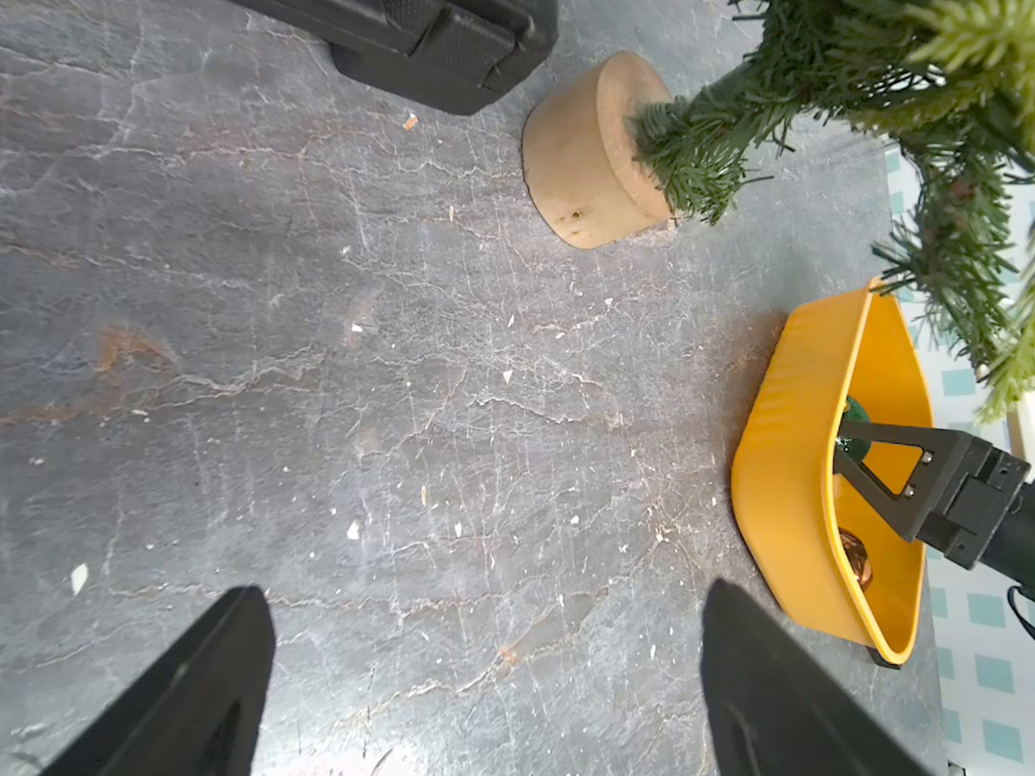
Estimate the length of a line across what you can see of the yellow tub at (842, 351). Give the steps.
Actual size ≈ 23.2 cm
Edge pixels: (821, 631), (841, 294)
Size in the image = √((841 − 821)² + (631 − 294)²) = 338 px
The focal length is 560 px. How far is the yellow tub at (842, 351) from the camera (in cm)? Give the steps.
Depth = focal length × actual size ÷ size in the image = 560 × 23.2 ÷ 338 = 38.4 cm
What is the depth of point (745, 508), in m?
0.356
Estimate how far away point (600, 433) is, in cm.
29.1
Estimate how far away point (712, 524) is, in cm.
34.9
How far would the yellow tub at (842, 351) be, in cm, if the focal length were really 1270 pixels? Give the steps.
Depth = focal length × actual size ÷ size in the image = 1270 × 23.2 ÷ 338 = 87.2 cm
